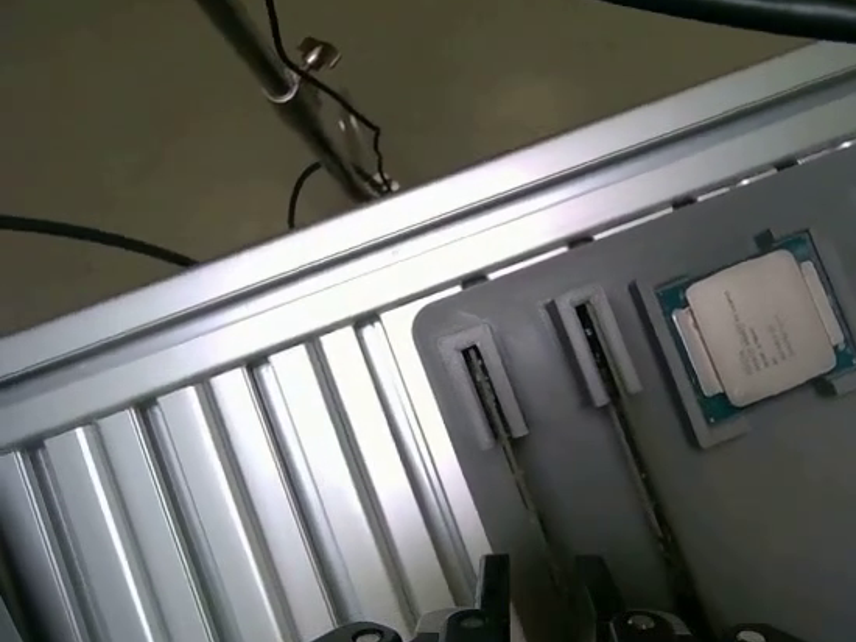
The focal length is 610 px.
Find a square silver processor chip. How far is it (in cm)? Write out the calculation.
Pixel: (763, 328)
Edge pixels: (734, 266), (789, 389)
Apparent size = √((789 - 734)² + (389 - 266)²) = 135 px
Actual size ≈ 4.2 cm
Distance from the camera = focal length × actual size / apparent size = 610 × 4.2 / 135 = 19.0 cm
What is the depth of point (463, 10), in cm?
110.9
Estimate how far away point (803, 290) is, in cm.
19.3
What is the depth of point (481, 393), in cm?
18.2
